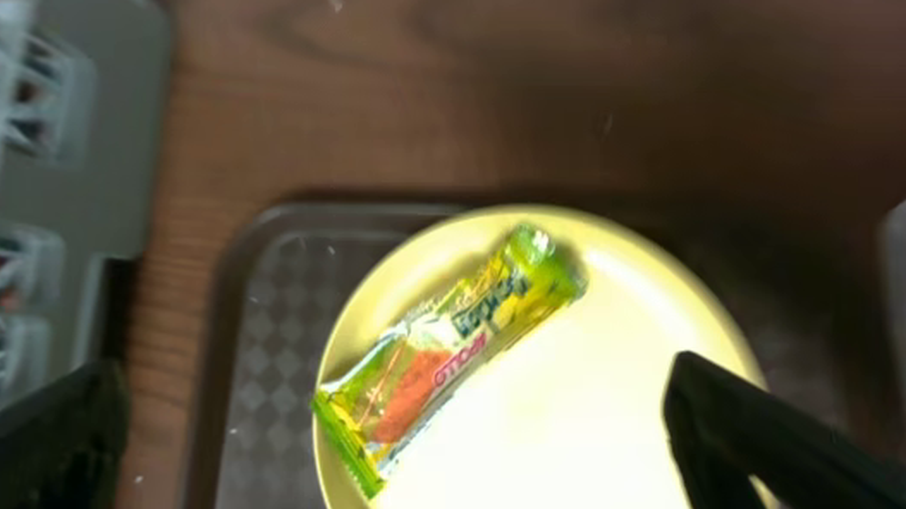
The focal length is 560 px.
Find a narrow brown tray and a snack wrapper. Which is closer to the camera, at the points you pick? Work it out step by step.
Narrow brown tray: at (312, 246), depth ≈ 30.0 cm
Snack wrapper: at (377, 406), depth ≈ 25.7 cm
Comparison: 25.7 < 30.0
Closer: snack wrapper
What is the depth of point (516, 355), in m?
0.252
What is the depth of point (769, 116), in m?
0.266
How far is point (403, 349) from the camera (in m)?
0.259
